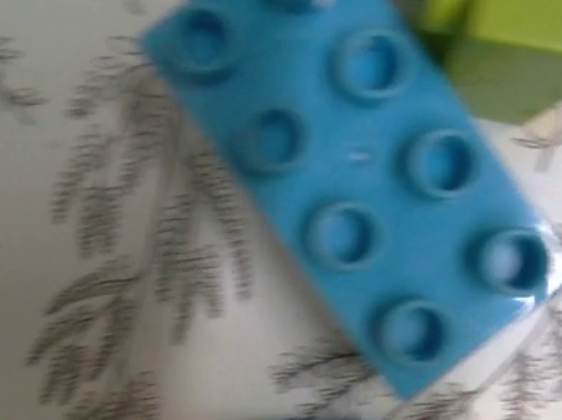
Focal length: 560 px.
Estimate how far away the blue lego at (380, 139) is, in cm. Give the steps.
Physical span ≈ 3.1 cm
Edges: (268, 219), (451, 89)
Span in the image = sqrt((451 - 268)^2 + (219 - 89)^2) = 224 px
Depth = focal length * physical span / span in the image = 560 * 3.1 / 224 = 7.8 cm
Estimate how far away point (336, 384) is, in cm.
9.8
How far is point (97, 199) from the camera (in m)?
0.097
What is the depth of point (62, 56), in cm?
9.6
